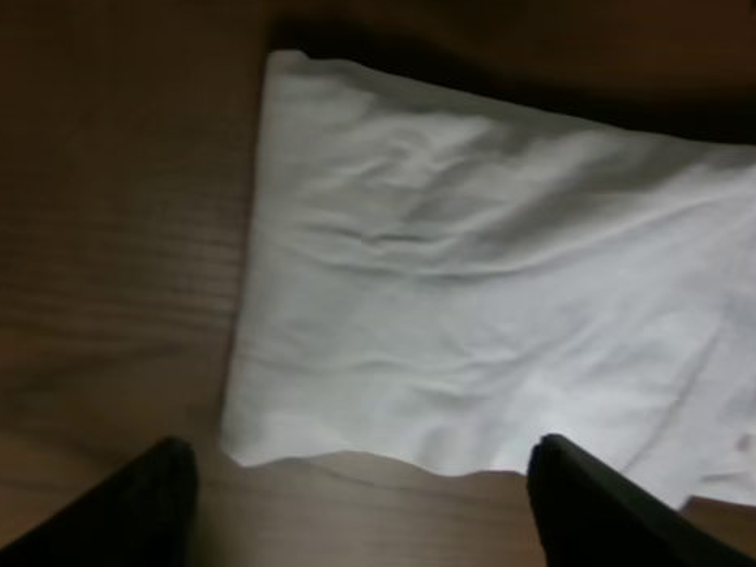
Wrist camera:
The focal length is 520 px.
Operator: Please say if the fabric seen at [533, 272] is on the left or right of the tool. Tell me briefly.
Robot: Right, no doubt.
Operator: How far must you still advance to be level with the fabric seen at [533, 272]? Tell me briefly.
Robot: 81 mm ahead.
